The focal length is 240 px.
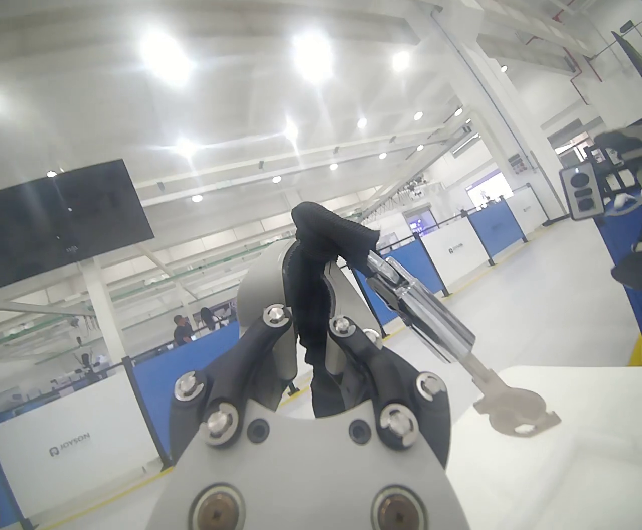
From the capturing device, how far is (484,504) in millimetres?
335

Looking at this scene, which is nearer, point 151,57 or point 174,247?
point 151,57

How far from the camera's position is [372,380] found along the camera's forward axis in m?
0.073

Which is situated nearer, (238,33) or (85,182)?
(85,182)

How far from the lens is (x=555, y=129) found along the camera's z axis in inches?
215.07

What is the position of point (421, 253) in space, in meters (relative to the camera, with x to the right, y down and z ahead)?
(1.786, -0.184, 3.905)

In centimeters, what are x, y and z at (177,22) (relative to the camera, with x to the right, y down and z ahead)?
(-167.4, -302.2, 272.7)

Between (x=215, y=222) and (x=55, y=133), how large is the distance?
2835mm

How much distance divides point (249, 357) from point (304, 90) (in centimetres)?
512.7

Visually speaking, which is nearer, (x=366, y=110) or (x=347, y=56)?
(x=347, y=56)

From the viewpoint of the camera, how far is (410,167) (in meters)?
6.544

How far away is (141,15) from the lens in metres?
2.505

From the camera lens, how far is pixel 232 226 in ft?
18.238

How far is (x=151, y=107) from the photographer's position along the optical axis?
3.332 m

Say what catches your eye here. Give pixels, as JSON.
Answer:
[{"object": "key", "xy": [515, 414]}, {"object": "polished chrome barrel", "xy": [425, 313]}]

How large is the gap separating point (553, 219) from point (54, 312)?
364.22 inches

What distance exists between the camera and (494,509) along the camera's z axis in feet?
1.049

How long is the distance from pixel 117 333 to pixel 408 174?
279.97 inches
